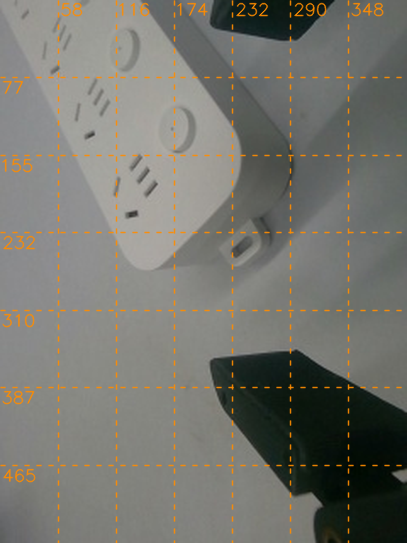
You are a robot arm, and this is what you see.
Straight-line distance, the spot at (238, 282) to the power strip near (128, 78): 0.088m.
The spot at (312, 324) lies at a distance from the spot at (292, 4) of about 0.096m.
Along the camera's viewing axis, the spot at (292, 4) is 0.075m out.
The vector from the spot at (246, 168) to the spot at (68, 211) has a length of 0.150m.
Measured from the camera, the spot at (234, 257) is 0.138m away.
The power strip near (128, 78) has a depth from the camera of 0.129m.
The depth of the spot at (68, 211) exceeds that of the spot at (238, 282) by 0.074m.
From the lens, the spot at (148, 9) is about 0.120m away.
